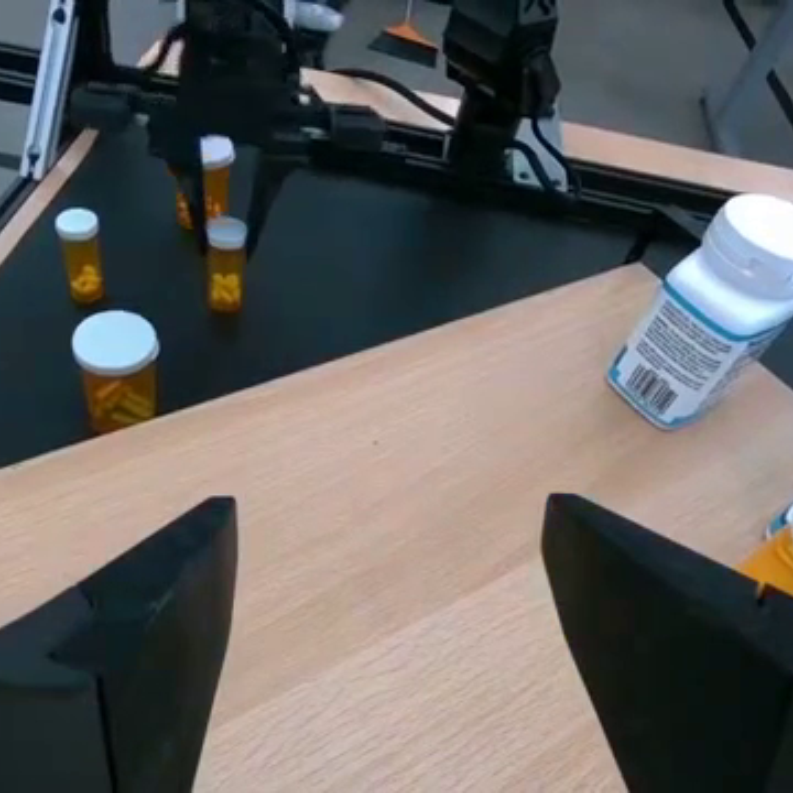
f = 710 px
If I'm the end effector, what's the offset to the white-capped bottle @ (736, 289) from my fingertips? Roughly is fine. Right by 133 millimetres, up by 5 millimetres, forward by 146 millimetres.
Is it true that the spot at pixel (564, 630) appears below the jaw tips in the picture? Yes.
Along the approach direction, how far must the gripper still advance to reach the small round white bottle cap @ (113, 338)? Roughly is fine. 283 millimetres.
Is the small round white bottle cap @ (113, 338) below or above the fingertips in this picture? Above.
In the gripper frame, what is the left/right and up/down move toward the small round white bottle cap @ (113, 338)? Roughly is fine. Left by 125 millimetres, down by 51 millimetres.
